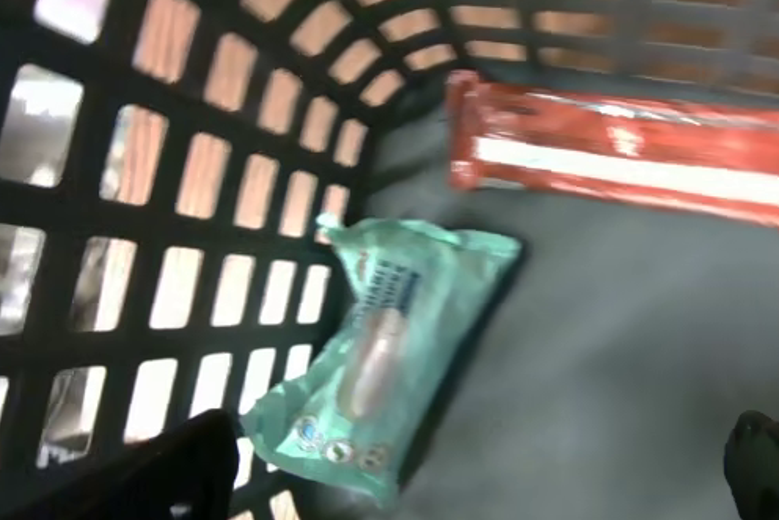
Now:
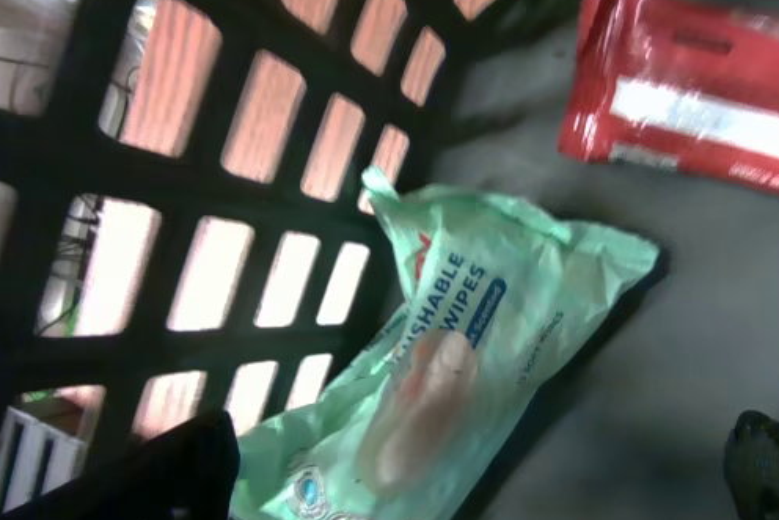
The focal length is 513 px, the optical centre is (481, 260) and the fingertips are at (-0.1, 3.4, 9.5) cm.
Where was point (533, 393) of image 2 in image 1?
[452, 351]
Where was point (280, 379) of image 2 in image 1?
[278, 360]
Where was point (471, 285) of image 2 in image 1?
[397, 278]
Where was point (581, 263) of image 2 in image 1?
[468, 256]
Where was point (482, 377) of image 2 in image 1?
[412, 336]
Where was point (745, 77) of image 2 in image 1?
[549, 129]
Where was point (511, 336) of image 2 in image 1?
[427, 308]
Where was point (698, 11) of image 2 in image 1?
[517, 92]
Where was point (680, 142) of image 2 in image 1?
[520, 172]
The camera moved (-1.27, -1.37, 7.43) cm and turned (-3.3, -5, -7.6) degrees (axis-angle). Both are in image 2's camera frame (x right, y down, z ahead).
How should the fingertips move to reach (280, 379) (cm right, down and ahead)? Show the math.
Match in image 1: (278, 360)
Lens distortion: small
Corrected for the turn = (278, 360) rotated by (3.3, 5, 7.6) degrees = (320, 303)
Disparity in y = 303 - 379 = -76 px
Pixels from centre = 303 - 260 = 43 px
Depth = (focal length · move down - pixels from centre · move ahead) / disparity = (513 · (-1.37) - 43 · 7.43) / (-76) = (-702.81 - 319.49) / (-76) = -1022.3 / (-76) = 13.5 cm
Right of the camera = (x - centre x) · depth / focal length = (280 - 481) · 13.5 / 513 = -5.3 cm
Down from the camera = (y - centre y) · depth / focal length = (379 - 260) · 13.5 / 513 = 3.1 cm
From the fingertips = (right, down, depth) - fingertips = (-5.3, 3.1, 13.5) - (-0.1, 3.4, 9.5) = (-5.2, -0.3, 4.0) cm
Would closing now pinch that exact spot? no
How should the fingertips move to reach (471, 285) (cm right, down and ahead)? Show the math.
Match in image 1: (397, 278)
Lens distortion: small
Corrected for the turn = (397, 278) rotated by (3.3, 5, 7.6) degrees = (443, 240)
Disparity in y = 240 - 285 = -45 px
Pixels from centre = 240 - 260 = -20 px
Depth = (focal length · move down - pixels from centre · move ahead) / disparity = (513 · (-1.37) - (-20) · 7.43) / (-45) = (-702.81 - (-148.6)) / (-45) = -554.21 / (-45) = 12.3 cm
Right of the camera = (x - centre x) · depth / focal length = (471 - 481) · 12.3 / 513 = -0.2 cm
Down from the camera = (y - centre y) · depth / focal length = (285 - 260) · 12.3 / 513 = 0.6 cm
From the fingertips = (right, down, depth) - fingertips = (-0.2, 0.6, 12.3) - (-0.1, 3.4, 9.5) = (-0.1, -2.8, 2.8) cm
Would closing now pinch that exact spot? no
